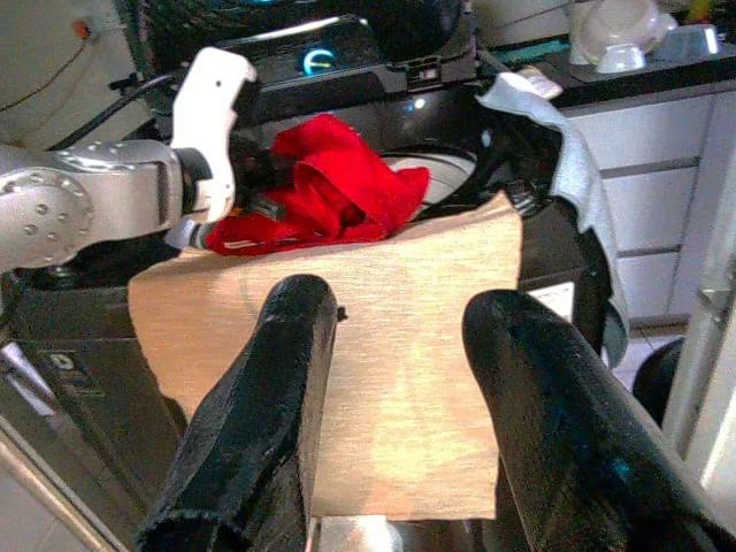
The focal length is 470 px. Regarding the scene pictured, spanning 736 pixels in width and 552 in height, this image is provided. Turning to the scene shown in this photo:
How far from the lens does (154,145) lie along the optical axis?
1.009 feet

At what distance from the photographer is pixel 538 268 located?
1.325 ft

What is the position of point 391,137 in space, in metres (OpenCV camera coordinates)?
(0.033, -0.189, 0.661)

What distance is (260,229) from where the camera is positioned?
0.444 meters

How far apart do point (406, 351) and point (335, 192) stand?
0.163 m

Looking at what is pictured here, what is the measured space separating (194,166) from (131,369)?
27.6cm

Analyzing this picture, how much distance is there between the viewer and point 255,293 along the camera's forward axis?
0.421m

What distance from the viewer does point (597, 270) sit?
41.7 cm

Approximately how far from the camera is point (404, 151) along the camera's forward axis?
2.147 feet

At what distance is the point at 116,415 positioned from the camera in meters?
0.545

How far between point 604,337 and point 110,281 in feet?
1.609

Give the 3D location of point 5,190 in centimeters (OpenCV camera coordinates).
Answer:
(-17.7, -3.9, 22.7)

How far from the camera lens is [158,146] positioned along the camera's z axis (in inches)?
12.13

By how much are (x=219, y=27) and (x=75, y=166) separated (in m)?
0.442

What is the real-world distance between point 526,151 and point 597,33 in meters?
0.839

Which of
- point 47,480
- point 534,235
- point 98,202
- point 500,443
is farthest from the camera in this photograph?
point 47,480

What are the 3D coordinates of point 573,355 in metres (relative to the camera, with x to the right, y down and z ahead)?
(0.031, 0.013, 0.071)

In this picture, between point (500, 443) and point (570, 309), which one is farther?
point (570, 309)

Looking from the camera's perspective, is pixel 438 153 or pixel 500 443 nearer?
pixel 500 443

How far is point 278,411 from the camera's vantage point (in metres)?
0.060

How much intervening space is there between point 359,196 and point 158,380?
0.295 m

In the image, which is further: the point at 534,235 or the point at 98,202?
the point at 534,235

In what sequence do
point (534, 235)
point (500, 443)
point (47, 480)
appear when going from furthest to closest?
point (47, 480) > point (534, 235) > point (500, 443)
